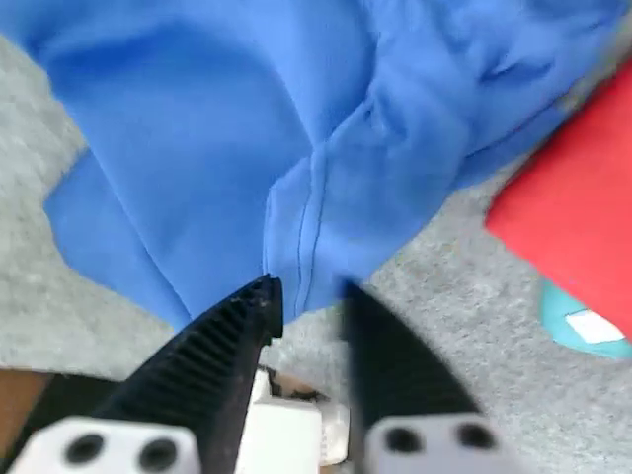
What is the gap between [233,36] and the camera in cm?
13.3

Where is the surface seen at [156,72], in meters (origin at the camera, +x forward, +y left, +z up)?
(0.138, 0.048, 0.049)

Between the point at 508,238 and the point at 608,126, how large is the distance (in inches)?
1.64

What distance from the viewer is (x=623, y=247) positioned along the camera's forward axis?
5.23 inches

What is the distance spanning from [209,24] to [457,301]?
159mm

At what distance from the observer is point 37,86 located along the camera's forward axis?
0.158 meters

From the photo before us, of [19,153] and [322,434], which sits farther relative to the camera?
[322,434]

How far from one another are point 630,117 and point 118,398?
140mm

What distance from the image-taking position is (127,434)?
7.5cm

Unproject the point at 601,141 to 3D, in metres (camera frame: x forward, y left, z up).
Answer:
(0.123, -0.080, 0.025)

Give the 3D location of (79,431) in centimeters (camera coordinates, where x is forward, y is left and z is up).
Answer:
(7.5, 3.9, -3.3)

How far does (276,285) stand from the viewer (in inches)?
5.22

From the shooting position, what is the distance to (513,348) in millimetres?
232

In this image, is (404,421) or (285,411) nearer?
(404,421)

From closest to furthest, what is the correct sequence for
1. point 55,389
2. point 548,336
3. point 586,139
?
point 586,139 < point 548,336 < point 55,389

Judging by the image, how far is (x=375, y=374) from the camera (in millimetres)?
92

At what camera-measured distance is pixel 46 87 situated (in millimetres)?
158

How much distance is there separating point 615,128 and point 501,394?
187 millimetres

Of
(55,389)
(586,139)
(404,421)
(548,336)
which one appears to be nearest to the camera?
(404,421)

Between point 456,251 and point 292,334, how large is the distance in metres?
0.098

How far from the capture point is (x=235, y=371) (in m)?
0.097

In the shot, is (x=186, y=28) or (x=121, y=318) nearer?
(x=186, y=28)

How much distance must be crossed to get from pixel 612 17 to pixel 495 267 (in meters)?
0.106
